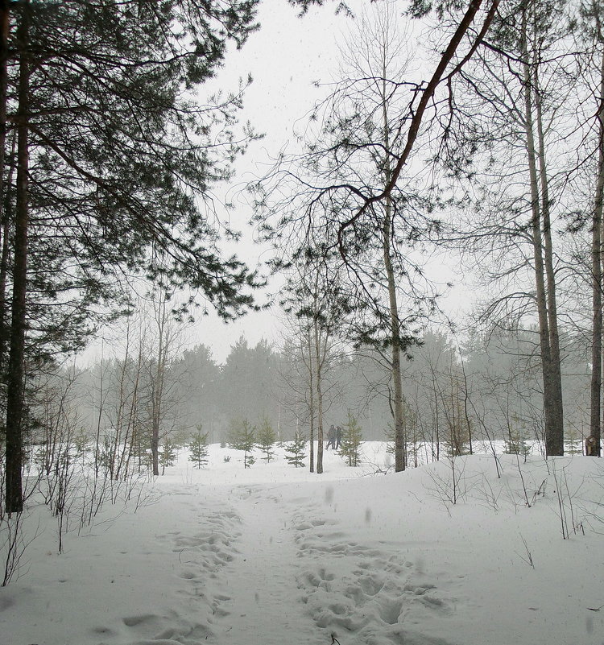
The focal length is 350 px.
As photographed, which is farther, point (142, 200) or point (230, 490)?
point (230, 490)

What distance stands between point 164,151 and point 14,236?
2.51 meters

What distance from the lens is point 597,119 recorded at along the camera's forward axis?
3.04 metres

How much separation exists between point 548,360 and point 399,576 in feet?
23.1

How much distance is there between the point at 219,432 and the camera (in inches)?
1849

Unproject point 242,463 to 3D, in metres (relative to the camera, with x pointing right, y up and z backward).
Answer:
(-3.33, -7.82, -19.27)

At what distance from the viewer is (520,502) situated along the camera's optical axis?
461 cm

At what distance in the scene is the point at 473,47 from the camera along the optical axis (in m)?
2.65

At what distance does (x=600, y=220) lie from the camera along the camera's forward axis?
139 inches

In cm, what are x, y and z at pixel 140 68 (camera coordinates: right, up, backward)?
(-172, 270, -370)

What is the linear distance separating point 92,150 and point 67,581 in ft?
14.2

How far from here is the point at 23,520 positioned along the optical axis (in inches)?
161

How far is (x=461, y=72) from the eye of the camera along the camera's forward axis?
9.73 feet

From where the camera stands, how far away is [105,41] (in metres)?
3.42

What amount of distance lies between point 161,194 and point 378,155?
2.57 metres

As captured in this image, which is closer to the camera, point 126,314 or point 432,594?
point 432,594

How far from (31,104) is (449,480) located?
7492mm

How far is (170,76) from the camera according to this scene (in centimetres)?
370

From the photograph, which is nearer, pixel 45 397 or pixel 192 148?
pixel 192 148

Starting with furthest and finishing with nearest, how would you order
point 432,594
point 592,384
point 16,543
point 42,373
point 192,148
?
1. point 592,384
2. point 42,373
3. point 192,148
4. point 16,543
5. point 432,594

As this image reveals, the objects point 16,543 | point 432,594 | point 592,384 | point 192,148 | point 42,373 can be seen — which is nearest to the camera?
point 432,594

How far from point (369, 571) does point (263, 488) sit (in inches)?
246

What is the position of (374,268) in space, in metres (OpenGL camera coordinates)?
(0.78, 0.58, -3.74)
